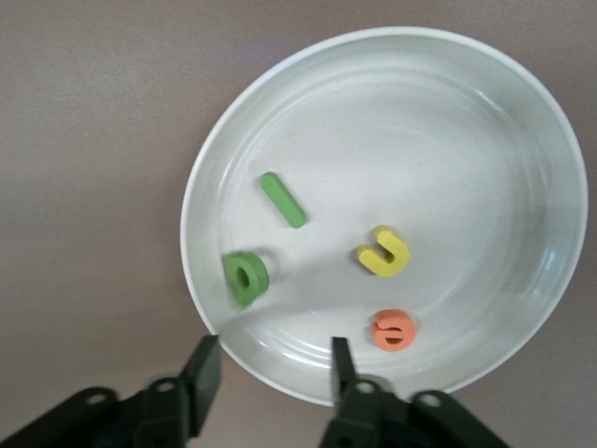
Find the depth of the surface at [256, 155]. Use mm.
180

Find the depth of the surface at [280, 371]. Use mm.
205

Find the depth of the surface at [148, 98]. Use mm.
177

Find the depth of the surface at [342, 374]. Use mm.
124

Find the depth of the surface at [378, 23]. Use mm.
168

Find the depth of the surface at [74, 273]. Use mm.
207

